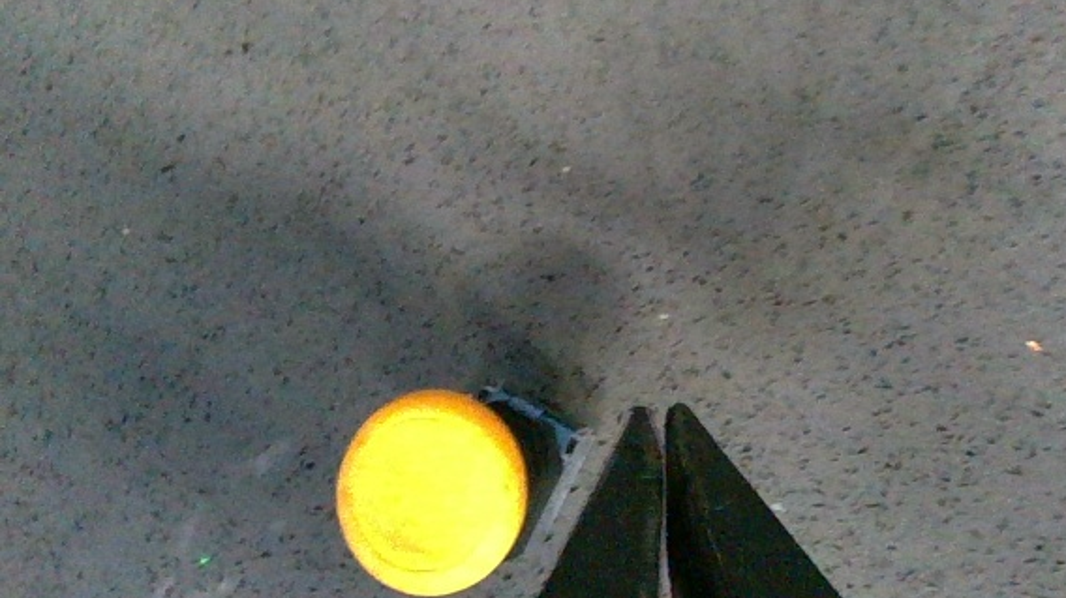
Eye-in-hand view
The camera sees the yellow button at a depth of 130 mm.
In reality, the yellow button is 34 mm wide.
